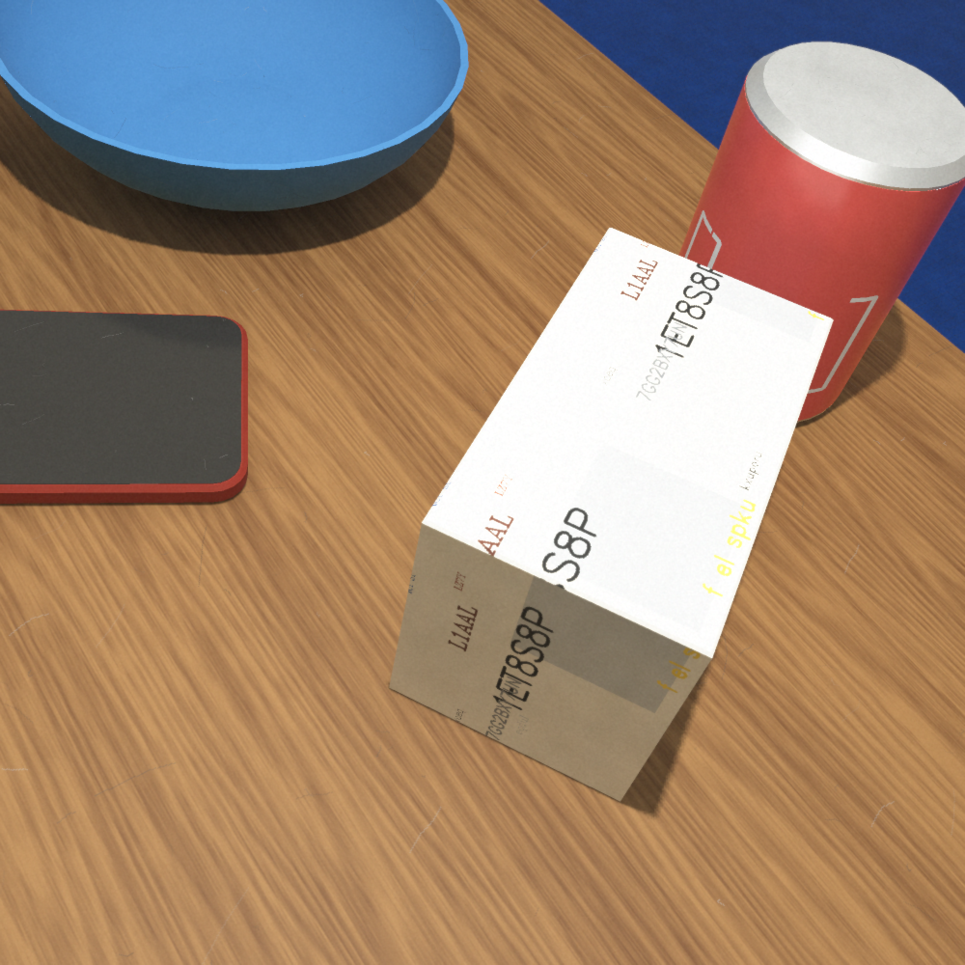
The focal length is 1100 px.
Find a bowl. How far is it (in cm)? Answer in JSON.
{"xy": [235, 91], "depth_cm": 46.7}
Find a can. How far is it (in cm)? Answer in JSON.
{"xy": [831, 190], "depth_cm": 31.9}
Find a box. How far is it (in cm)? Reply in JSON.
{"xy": [607, 512], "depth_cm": 25.8}
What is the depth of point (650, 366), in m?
0.291
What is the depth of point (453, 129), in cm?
48.2
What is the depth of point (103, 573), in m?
0.317
